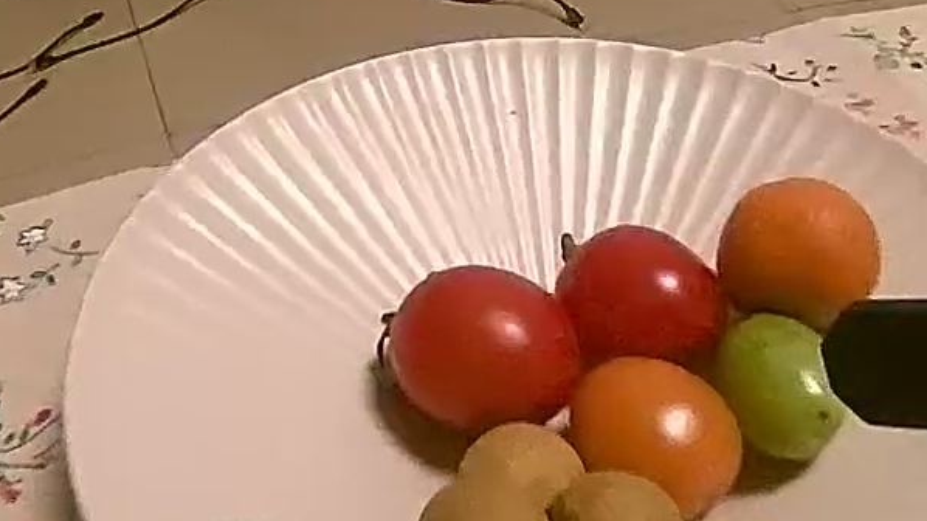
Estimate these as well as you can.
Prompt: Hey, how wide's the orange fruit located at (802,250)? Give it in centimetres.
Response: 3.6 cm

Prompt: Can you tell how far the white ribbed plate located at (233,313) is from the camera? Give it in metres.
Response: 0.247 m

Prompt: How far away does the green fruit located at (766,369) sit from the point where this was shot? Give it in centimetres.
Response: 23.0 cm

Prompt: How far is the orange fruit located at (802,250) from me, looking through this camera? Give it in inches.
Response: 9.4 in

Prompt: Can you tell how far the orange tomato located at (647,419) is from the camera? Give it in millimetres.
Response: 225 mm

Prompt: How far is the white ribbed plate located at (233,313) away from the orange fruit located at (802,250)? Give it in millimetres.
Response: 123 mm

